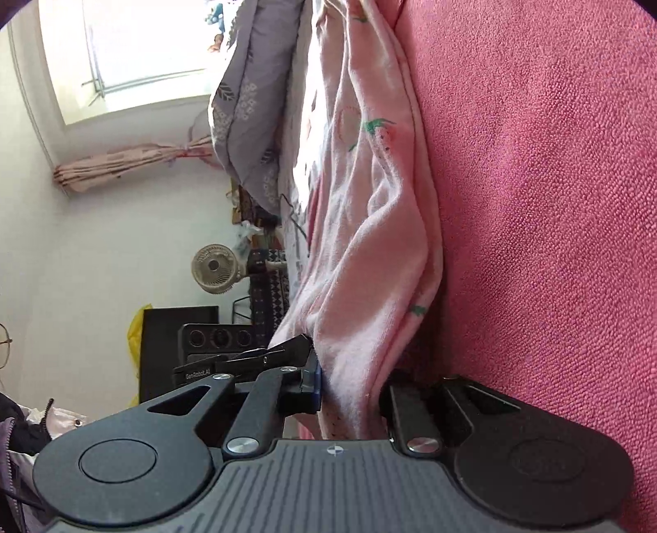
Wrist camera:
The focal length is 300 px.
distance camera to the garment near column 369, row 254 (centimeters) ... 11.1
deeper object, the point at column 370, row 288 vs the point at column 568, row 240 ... point at column 370, row 288
the point at column 198, row 430 distance to camera (centimeters) ... 6.1
the point at column 144, row 316 vs the point at column 249, row 103 depth delta (centimeters) ... 94.0
depth to the point at column 240, row 278 (centimeters) ... 167.9
